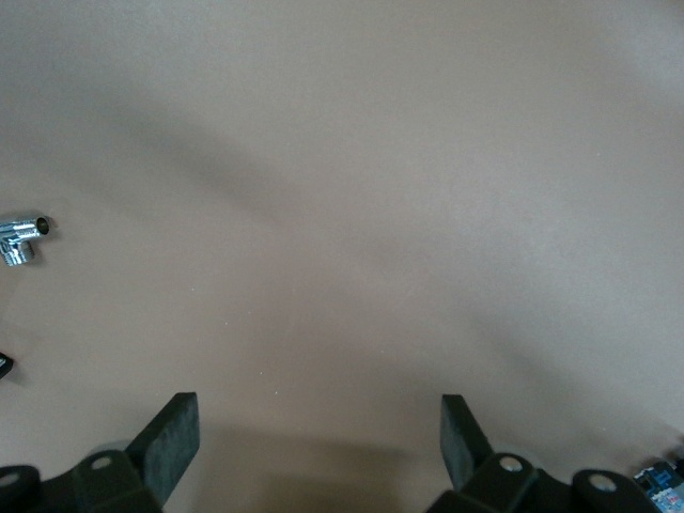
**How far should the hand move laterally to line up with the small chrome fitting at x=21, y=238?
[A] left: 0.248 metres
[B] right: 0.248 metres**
A

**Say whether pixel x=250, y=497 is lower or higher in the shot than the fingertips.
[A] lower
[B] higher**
A

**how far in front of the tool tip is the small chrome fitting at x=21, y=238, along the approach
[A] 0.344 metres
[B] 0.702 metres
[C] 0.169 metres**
C

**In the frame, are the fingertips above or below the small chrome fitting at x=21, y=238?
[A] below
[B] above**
A

